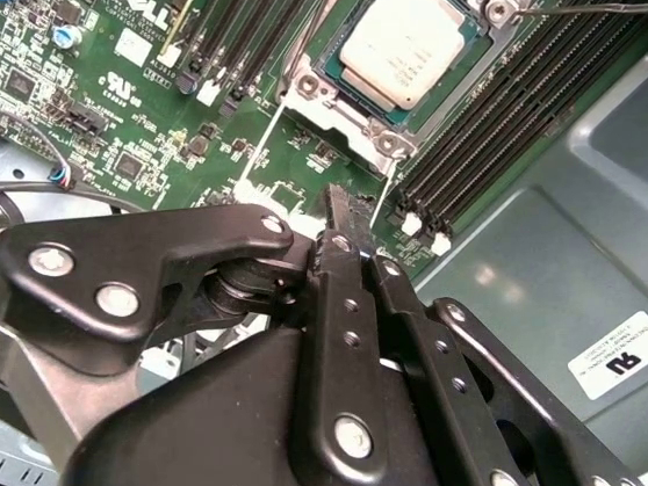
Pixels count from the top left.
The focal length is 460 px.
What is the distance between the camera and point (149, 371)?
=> 0.186 m.
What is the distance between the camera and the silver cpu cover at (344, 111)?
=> 0.209 m.
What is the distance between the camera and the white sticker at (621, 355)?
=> 0.149 m.
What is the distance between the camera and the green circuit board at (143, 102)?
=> 0.210 m.
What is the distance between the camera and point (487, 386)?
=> 0.108 m.
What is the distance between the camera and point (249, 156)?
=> 0.226 m.
